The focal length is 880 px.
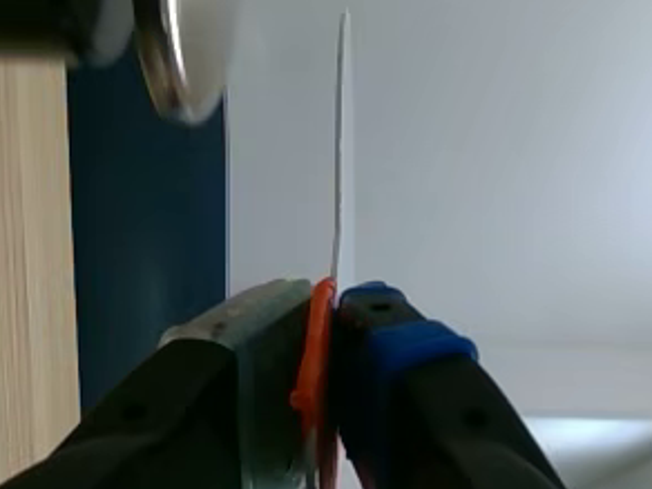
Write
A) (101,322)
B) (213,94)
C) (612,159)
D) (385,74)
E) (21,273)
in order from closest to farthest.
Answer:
(213,94) < (21,273) < (101,322) < (385,74) < (612,159)

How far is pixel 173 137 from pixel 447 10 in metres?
0.884

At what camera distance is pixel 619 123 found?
159.6cm

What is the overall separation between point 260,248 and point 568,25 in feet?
3.419

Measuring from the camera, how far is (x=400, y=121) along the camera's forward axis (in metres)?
1.657

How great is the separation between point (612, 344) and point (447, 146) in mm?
1218

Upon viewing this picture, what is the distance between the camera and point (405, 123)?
166.4 cm

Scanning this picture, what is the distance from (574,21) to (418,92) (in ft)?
1.038

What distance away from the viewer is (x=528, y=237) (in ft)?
6.695

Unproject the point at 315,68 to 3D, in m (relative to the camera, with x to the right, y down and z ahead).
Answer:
(-0.015, -0.300, 1.525)

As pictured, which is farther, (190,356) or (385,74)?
(385,74)

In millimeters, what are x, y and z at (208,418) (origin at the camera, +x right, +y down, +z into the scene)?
(-12, 19, 94)

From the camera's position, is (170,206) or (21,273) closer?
(21,273)

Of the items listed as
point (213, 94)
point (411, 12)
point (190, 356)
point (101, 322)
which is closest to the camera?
point (190, 356)

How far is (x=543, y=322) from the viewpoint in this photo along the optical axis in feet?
8.210

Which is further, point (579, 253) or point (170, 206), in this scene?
point (579, 253)

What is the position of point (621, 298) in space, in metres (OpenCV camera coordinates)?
(0.803, 0.145, 2.309)

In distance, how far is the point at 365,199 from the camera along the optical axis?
1.947 metres

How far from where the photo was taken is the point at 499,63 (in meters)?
1.474

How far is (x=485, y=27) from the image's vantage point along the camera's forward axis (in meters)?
1.398

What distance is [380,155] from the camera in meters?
1.773

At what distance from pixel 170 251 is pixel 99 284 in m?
0.054

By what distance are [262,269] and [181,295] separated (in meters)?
1.673
